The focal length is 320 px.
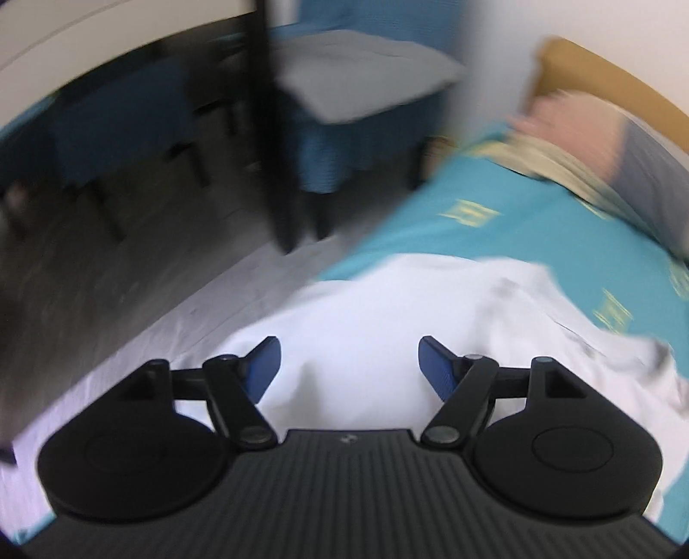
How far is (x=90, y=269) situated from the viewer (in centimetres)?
77.2

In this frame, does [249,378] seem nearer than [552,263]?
Yes

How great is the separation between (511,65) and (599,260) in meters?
0.69

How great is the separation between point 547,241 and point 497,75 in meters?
0.70

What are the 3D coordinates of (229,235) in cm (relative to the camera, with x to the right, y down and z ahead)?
(-34.0, -9.6, 84.7)

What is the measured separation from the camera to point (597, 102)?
1.077ft

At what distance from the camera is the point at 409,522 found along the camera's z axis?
3.6 cm

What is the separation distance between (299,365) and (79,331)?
86.9 centimetres

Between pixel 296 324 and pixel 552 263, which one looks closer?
pixel 296 324

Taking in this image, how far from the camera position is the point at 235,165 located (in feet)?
3.42

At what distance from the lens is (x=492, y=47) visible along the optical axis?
0.67 meters

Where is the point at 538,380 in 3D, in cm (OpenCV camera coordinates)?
(5.1, 3.0, 7.3)

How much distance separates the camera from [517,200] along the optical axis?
327 mm

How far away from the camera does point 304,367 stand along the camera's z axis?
0.20 metres

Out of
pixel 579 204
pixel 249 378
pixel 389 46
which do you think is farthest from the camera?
pixel 389 46

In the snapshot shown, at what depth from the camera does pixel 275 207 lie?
0.69m

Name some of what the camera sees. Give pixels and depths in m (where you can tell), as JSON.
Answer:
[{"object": "teal bedsheet", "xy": [495, 224], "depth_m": 0.304}, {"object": "wooden headboard", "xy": [612, 82]}]

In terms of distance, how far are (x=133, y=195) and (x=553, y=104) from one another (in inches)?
49.87
